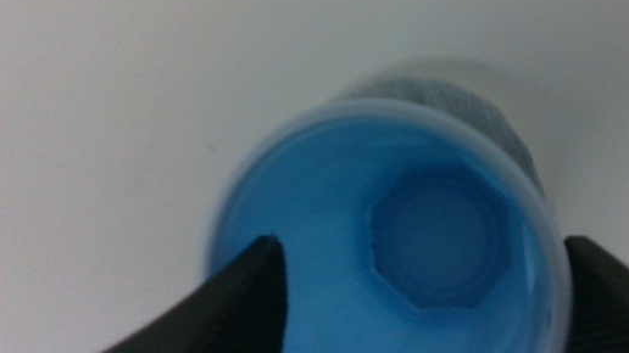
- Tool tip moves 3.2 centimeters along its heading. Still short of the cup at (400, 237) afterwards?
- Yes
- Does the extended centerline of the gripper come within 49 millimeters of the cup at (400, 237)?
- Yes
